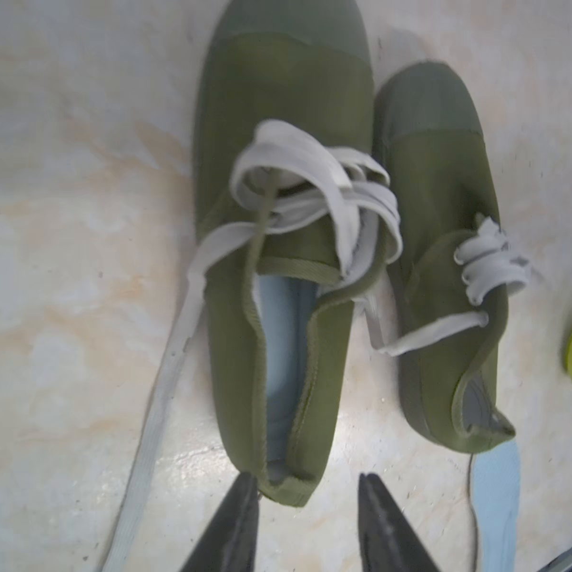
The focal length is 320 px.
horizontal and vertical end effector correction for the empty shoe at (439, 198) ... right 9 cm, then up 5 cm
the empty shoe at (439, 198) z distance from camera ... 20 cm
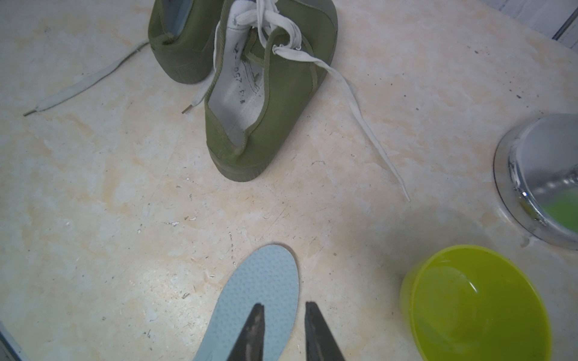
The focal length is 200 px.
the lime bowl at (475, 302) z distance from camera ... 20 cm
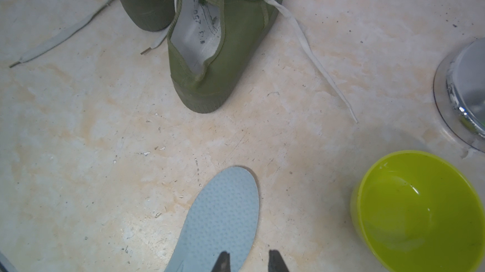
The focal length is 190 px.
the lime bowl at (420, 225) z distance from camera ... 20 cm
